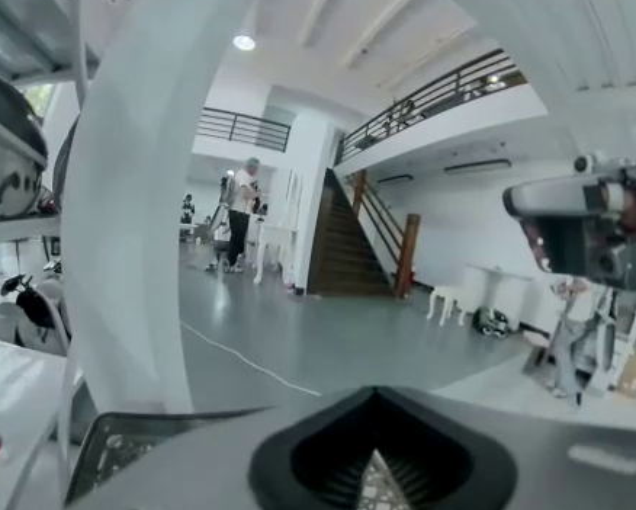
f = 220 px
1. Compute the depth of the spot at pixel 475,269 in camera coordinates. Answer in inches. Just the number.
106.3
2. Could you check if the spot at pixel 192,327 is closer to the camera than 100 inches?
yes
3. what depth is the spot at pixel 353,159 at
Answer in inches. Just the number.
210.6
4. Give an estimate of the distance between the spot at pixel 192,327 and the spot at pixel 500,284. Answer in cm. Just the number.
380.5
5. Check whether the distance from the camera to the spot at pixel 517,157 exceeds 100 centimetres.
yes
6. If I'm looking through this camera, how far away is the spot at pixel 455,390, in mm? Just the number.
1012
